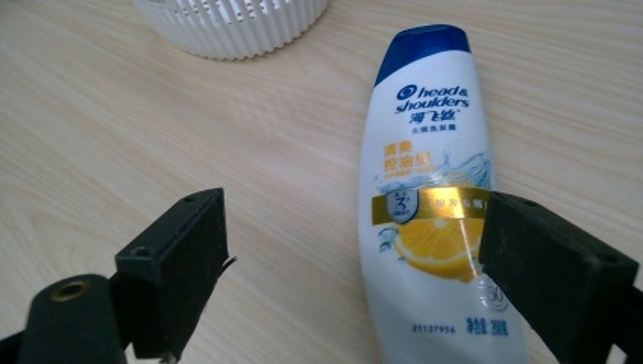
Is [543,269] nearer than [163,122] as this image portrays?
Yes

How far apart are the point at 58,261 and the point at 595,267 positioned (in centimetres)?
23.3

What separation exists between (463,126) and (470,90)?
0.89 inches

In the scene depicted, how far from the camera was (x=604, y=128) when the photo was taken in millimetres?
170

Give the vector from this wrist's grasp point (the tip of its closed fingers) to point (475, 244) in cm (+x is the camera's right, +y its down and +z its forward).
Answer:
(4.8, 1.7, 0.8)

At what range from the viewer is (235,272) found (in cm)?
16.5

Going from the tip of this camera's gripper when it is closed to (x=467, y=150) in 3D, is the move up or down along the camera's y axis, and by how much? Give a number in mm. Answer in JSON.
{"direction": "up", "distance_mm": 19}

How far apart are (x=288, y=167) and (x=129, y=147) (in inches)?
4.26

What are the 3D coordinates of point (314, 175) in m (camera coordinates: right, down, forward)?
(-0.003, -0.004, 0.183)

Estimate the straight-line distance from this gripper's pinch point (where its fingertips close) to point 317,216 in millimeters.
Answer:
62

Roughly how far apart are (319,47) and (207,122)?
0.298ft

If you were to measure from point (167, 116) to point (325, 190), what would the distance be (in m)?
0.122

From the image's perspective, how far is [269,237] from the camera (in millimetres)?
171

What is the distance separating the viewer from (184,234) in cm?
7.2

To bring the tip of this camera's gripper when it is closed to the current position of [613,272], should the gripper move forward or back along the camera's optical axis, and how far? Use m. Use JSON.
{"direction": "back", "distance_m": 0.053}

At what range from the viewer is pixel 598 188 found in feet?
0.516

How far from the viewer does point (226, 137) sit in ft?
0.667

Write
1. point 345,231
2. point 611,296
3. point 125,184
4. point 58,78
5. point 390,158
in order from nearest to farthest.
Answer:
point 611,296
point 390,158
point 345,231
point 125,184
point 58,78

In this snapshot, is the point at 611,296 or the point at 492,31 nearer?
the point at 611,296

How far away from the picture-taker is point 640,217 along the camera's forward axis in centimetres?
14.9

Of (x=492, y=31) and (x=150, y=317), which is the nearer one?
(x=150, y=317)

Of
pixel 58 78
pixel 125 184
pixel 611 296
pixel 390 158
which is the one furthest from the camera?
pixel 58 78

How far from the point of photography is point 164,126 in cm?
21.4

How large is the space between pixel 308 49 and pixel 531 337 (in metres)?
0.202

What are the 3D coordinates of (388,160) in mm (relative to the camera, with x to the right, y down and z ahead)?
(30, -10, 147)

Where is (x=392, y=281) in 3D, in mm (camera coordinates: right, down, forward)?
(27, 38, 126)

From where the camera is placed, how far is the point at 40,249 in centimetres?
18.7
